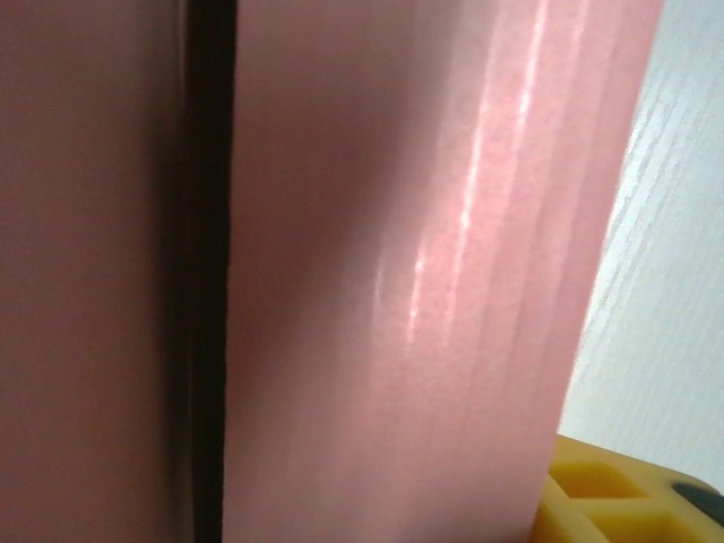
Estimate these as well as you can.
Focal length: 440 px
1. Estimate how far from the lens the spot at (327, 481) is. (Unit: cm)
5.4 centimeters.
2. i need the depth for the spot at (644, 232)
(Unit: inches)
6.2 inches.
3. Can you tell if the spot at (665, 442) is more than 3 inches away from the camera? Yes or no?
Yes.
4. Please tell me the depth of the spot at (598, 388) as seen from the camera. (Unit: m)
0.165 meters.
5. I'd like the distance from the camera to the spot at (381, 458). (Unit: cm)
5.4 centimeters.
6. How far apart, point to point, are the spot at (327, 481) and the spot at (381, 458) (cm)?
0.7 centimeters.
